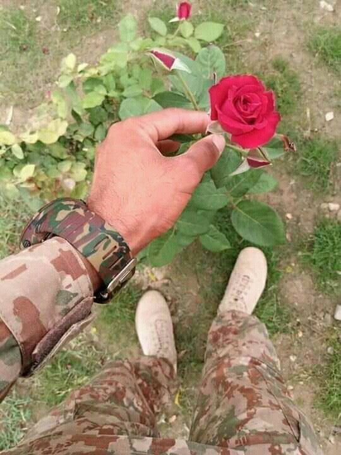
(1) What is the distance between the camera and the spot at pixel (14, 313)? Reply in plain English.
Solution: It's about 0.594 meters away.
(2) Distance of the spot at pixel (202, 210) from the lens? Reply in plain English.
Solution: Roughly 0.856 meters.
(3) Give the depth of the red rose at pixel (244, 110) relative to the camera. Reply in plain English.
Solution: Maybe 0.602 meters.
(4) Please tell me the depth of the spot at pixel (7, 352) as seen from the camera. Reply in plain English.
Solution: Estimated at 0.590 meters.
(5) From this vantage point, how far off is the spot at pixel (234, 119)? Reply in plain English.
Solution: The camera is 0.601 meters from the spot at pixel (234, 119).
